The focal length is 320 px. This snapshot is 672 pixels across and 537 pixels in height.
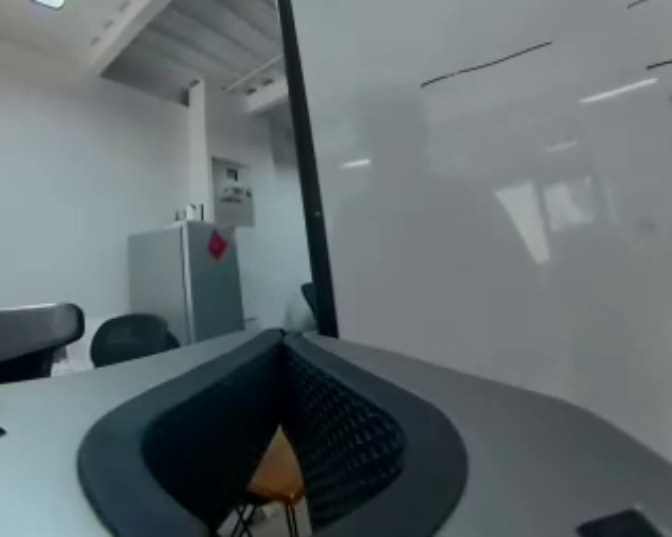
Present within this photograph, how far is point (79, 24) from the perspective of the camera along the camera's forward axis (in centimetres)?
152.5

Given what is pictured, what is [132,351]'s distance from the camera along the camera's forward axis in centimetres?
92.3

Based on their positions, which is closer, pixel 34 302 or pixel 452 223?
pixel 452 223

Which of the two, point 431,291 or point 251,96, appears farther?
point 251,96

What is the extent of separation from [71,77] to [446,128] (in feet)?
10.099

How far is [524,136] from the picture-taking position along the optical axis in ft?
0.857

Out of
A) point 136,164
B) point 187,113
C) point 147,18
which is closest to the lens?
point 147,18

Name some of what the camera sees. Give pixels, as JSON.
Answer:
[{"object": "whiteboard", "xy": [607, 181]}]

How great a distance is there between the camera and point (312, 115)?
34.9 centimetres

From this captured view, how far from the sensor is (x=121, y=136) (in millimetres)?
2252

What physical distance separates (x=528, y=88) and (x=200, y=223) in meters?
2.199

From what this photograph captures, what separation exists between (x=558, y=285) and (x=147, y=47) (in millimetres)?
3285

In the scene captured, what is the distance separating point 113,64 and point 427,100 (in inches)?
129.37

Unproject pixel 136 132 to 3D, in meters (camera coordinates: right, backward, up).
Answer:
(-1.811, -2.374, 1.146)

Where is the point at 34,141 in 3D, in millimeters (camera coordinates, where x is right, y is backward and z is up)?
(-2234, -1635, 788)

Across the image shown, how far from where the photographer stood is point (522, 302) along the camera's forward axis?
0.914 ft

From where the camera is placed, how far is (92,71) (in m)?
1.923

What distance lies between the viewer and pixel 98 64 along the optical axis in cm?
185.6
